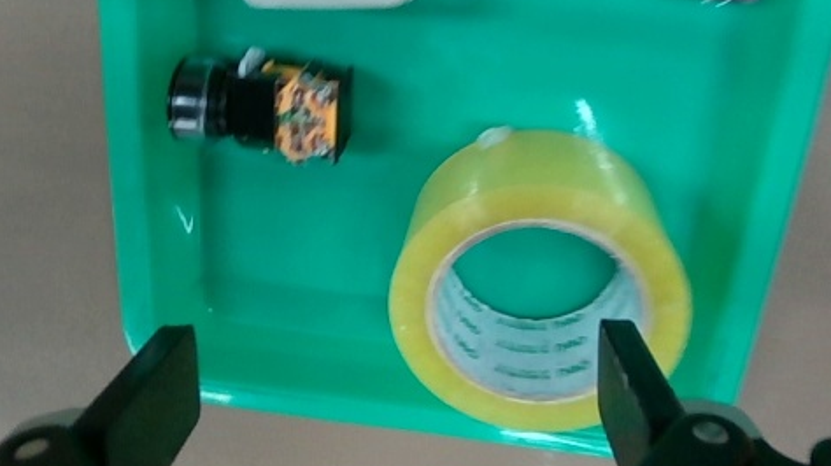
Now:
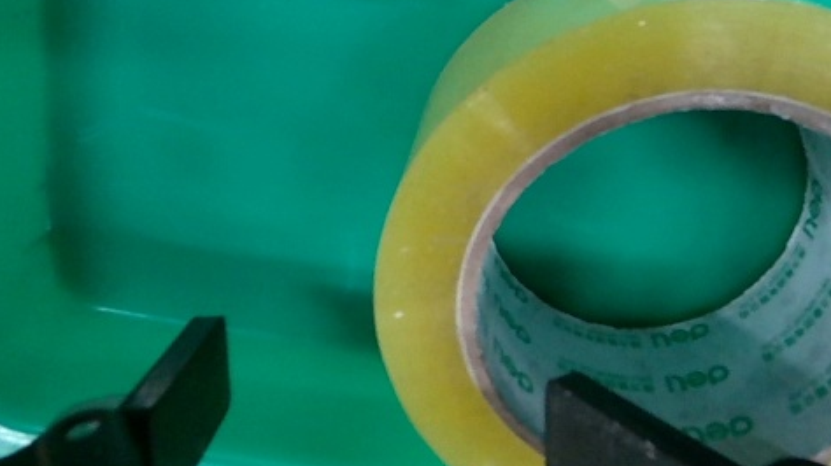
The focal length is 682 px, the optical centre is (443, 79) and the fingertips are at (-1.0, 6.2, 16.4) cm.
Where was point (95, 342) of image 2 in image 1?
[226, 339]
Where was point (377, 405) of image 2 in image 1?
[392, 370]
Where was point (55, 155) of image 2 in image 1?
[204, 237]
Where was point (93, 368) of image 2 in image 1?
[228, 354]
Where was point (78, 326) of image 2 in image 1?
[217, 328]
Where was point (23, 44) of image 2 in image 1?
[190, 187]
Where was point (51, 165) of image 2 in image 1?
[203, 243]
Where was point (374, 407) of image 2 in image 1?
[390, 370]
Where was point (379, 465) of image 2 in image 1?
[395, 399]
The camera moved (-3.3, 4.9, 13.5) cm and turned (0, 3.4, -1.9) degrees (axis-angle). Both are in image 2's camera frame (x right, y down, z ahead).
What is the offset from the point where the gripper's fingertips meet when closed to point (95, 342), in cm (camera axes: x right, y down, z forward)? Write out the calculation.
Match in image 1: (226, 339)
Lens distortion: small
Corrected for the turn = (226, 339) rotated by (0, -3.4, 1.9) degrees = (172, 336)
Shift in x = 172 - 95 = 77 px
Pixels from centre = 172 - 443 = -271 px
Depth = (focal length × move right - pixels from centre × move ahead) / shift = (682 × (-3.3) - (-271) × 13.5) / 77 = (-2250.6 - (-3658.5)) / 77 = 1407.9 / 77 = 18.3 cm
Right of the camera ≈ -9.5 cm
Down from the camera ≈ 7.1 cm
Offset = (right, down, depth) - fingertips = (-9.5, 7.1, 18.3) - (-1.0, 6.2, 16.4) = (-8.5, 0.9, 1.9) cm
If I closed now, would that point be between the fingertips? no
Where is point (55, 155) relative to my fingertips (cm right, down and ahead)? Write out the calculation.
Match in image 1: (204, 237)
Lens distortion: small
Corrected for the turn = (204, 237) rotated by (0, -3.4, 1.9) degrees = (152, 232)
Shift in x = 152 - 55 = 97 px
Pixels from centre = 152 - 443 = -291 px
Depth = (focal length × move right - pixels from centre × move ahead) / shift = (682 × (-3.3) - (-291) × 13.5) / 97 = (-2250.6 - (-3928.5)) / 97 = 1677.9 / 97 = 17.3 cm
Right of the camera ≈ -10.0 cm
Down from the camera ≈ 1.9 cm
Offset = (right, down, depth) - fingertips = (-10.0, 1.9, 17.3) - (-1.0, 6.2, 16.4) = (-9.0, -4.3, 0.9) cm
If I closed now, would that point be between the fingertips? no
